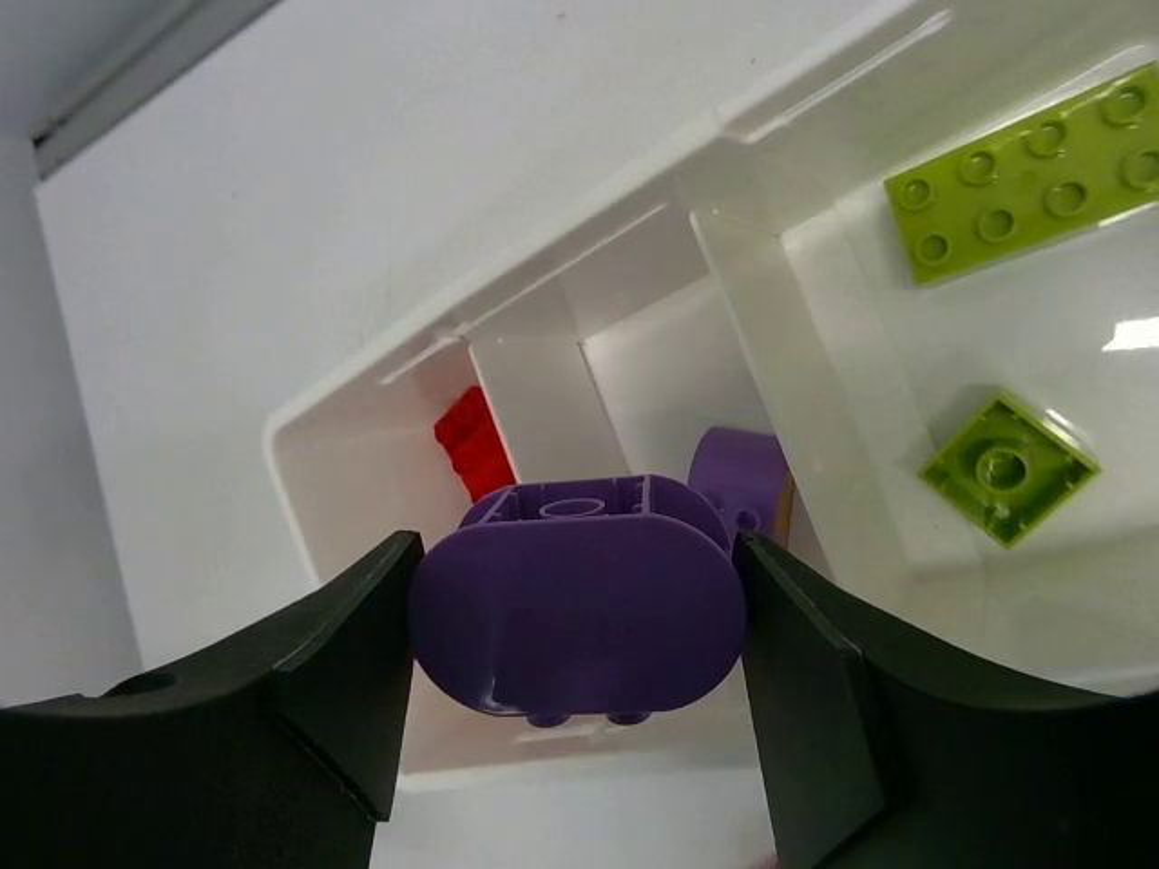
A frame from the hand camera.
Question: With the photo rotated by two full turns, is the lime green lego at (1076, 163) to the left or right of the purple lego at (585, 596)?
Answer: right

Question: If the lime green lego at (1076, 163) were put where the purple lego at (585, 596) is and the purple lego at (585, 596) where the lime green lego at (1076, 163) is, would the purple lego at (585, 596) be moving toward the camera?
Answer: no

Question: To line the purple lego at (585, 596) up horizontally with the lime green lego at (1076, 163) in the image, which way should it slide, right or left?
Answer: right

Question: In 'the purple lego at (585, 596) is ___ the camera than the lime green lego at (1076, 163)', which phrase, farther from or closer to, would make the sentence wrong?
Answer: farther from

